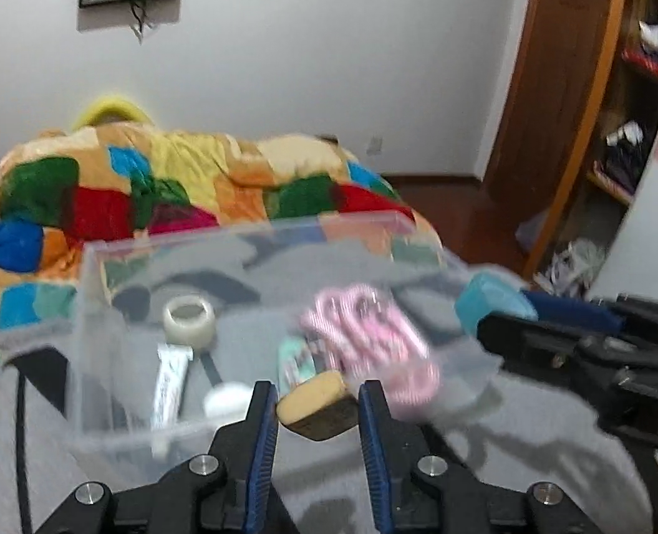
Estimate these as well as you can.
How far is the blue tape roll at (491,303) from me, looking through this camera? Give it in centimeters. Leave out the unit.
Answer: 15.6
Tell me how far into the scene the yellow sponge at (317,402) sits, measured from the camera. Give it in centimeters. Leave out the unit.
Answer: 11.4
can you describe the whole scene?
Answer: a gripper with two black jaws is holding a small yellowish-tan block near a clear bin containing a white tube, a roll of tape and a pink rope-like bundle. the bin sits on grey patterned fabric, and another black mechanical arm with something light blue near its end comes in from the right. behind it are a colourful patchwork cover, a plain pale wall, and wooden shelves with assorted things on them.
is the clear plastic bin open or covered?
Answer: it's open at the top, with no lid on it.
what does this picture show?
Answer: a black two-jawed gripper holds a small tan block in front of a clear plastic bin of small items in a bedroom.
